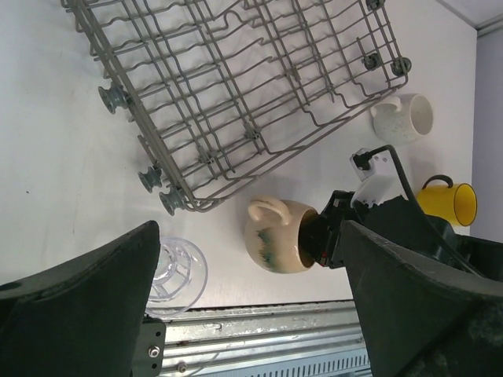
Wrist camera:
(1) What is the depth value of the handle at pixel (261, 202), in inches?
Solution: 15.3 inches.
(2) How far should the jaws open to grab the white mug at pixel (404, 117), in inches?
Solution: 4.3 inches.
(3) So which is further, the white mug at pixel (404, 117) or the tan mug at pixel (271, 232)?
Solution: The white mug.
